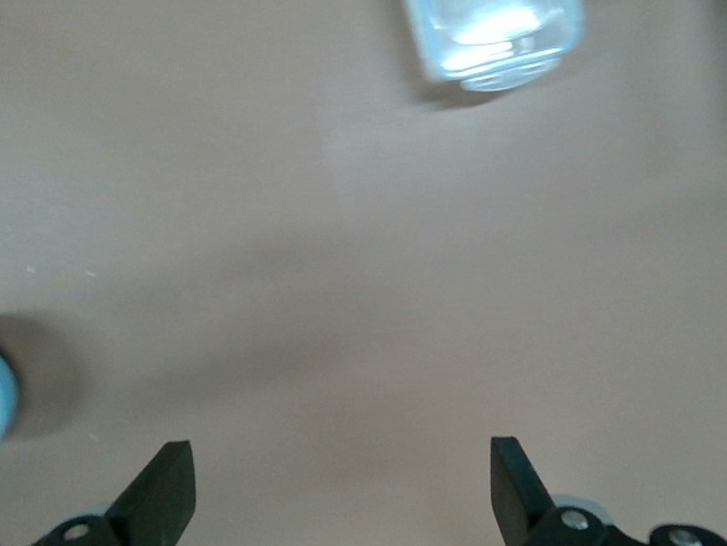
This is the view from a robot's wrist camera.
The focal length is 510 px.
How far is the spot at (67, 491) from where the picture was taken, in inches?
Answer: The spot at (67, 491) appears at a camera distance of 21.9 inches.
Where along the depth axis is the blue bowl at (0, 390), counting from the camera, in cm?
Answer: The camera sees the blue bowl at (0, 390) at a depth of 49.1 centimeters.
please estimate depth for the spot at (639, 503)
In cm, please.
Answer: In this image, the depth of the spot at (639, 503) is roughly 58.0 centimeters.
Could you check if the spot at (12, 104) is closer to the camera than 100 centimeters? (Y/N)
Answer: Y
